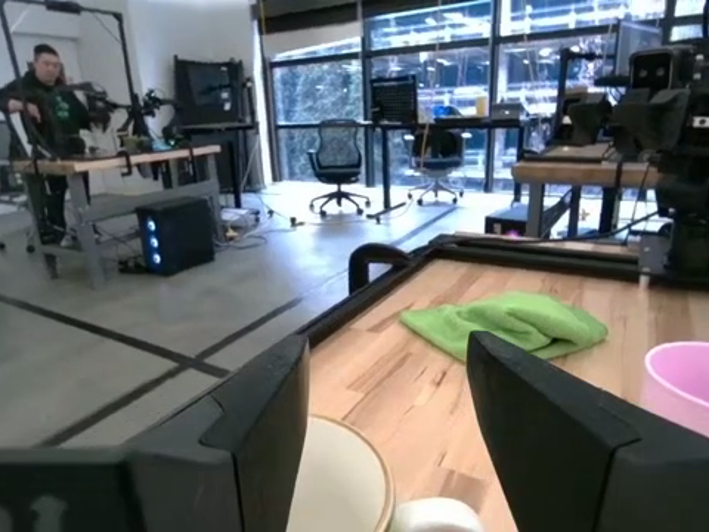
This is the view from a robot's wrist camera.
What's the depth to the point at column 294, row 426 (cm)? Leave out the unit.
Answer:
8.9
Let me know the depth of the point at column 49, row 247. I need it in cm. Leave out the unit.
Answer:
340.0
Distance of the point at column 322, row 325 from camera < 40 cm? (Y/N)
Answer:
N
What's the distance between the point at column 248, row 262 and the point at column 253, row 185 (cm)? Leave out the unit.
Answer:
233.2
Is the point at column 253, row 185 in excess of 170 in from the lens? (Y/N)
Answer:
Y
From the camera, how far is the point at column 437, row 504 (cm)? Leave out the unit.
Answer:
18.1
